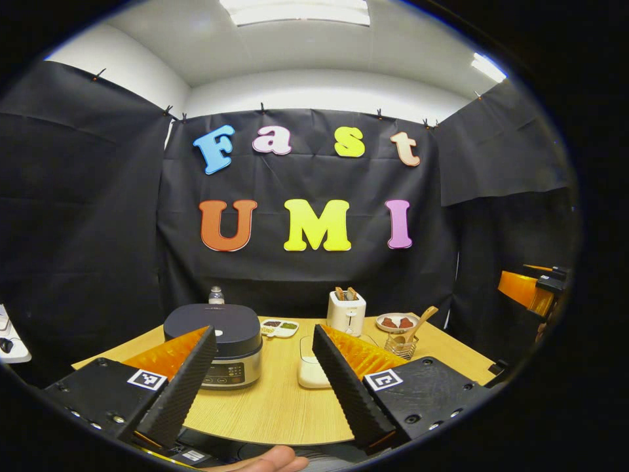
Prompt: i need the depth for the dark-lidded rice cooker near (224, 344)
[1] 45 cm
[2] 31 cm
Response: 2

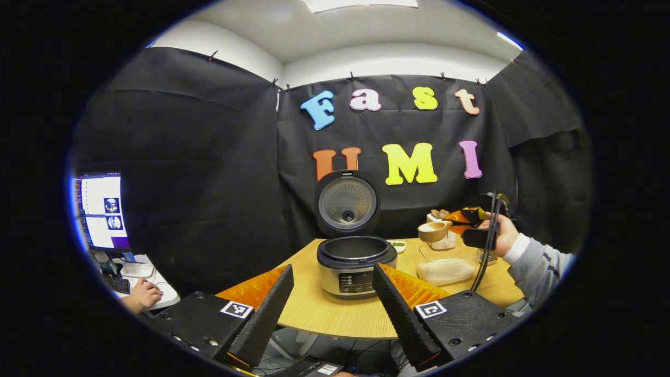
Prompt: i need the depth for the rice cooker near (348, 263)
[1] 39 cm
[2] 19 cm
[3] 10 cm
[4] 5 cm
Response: 1

